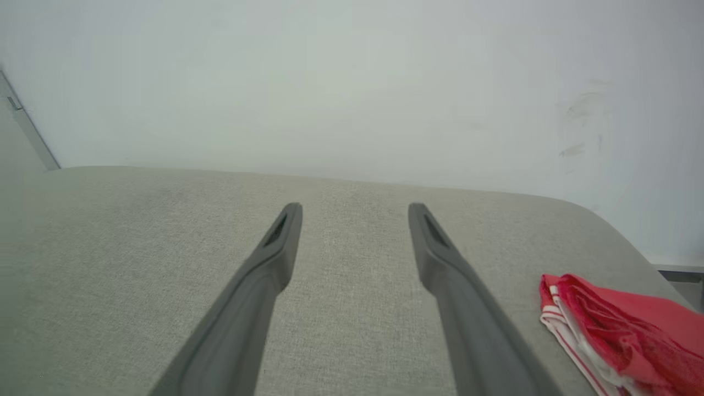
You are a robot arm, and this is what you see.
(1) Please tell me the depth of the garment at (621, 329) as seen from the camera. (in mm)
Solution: 191
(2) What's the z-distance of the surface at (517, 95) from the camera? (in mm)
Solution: 530
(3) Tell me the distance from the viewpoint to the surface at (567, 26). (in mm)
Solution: 460
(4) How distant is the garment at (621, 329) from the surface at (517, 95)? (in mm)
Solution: 469
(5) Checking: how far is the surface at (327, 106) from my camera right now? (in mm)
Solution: 592
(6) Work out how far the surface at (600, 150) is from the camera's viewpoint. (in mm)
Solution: 556
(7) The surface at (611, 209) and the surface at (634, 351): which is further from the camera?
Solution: surface at (611, 209)
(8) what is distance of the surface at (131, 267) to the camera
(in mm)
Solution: 296
